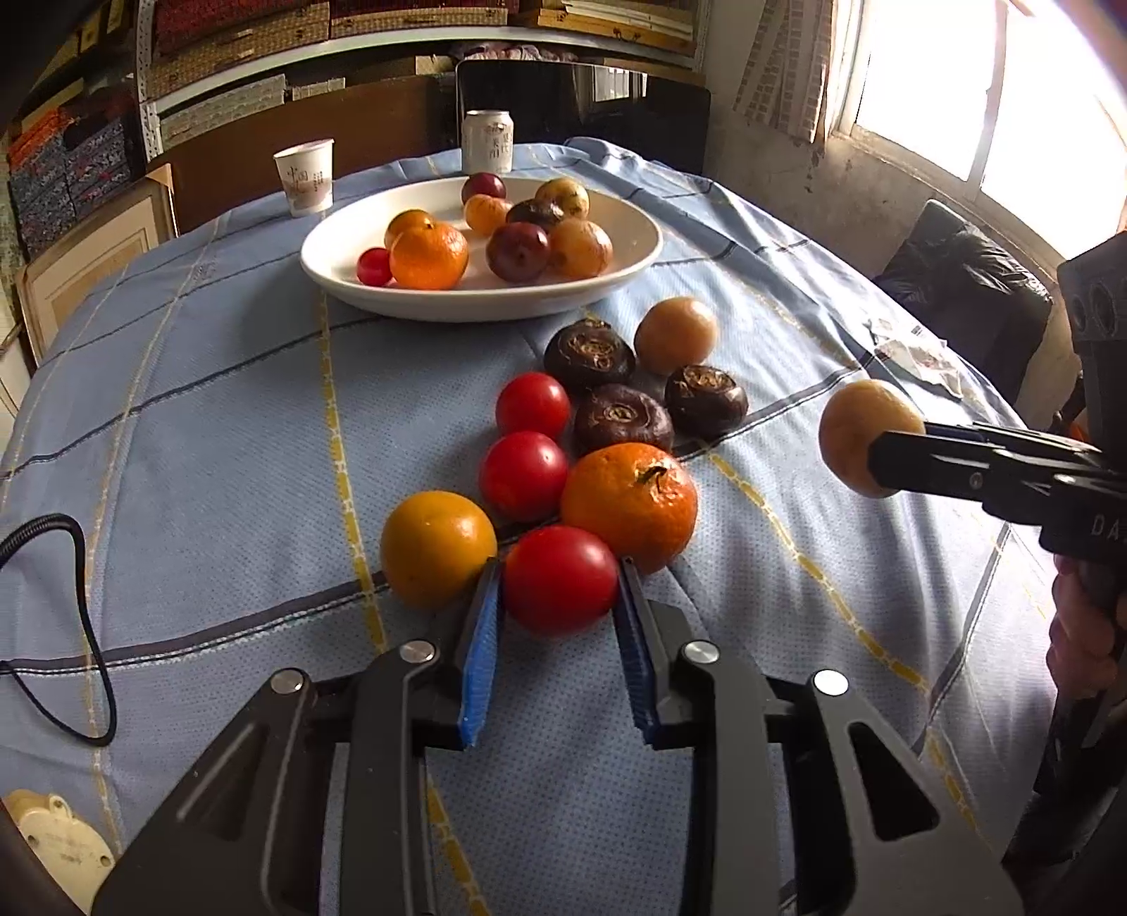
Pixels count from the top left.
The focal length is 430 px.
Operator: If I nudge the paper cup away from the mandarin at (629, 504), which way does it travel in the photo, right or left?
Robot: Left.
Operator: Taking error as where the robot ended minus where it should be, in image x increasing rightward: if it should be at the paper cup but ended at the mandarin at (629, 504), is the error negative or positive?
Robot: Positive.
Operator: Does a band rising from the image's bottom edge touch the paper cup before it touches the yellow-orange fruit at (439, 548)?
Robot: No.
Operator: When the yellow-orange fruit at (439, 548) is pulled away from the tan round fruit at (675, 335), which side of the yellow-orange fruit at (439, 548) goes first, right or left?
Robot: Left.
